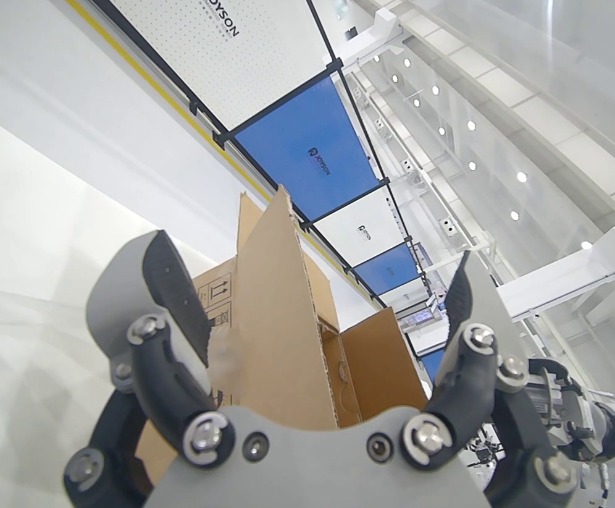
(1) Depth to the spot at [101, 395], please.
Solution: 0.31 m.
(2) How far from the camera would you say the spot at [322, 290] is?
Solution: 0.57 m.
(3) Is it more than 0.6 m from the camera to the spot at [206, 292]? Reply YES or NO.
Solution: NO.
(4) what is distance of the spot at [580, 214] to the camera
Solution: 6.23 m.
(5) Is the spot at [168, 230] at less than 0.6 m from the camera? Reply YES or NO.
Solution: NO.
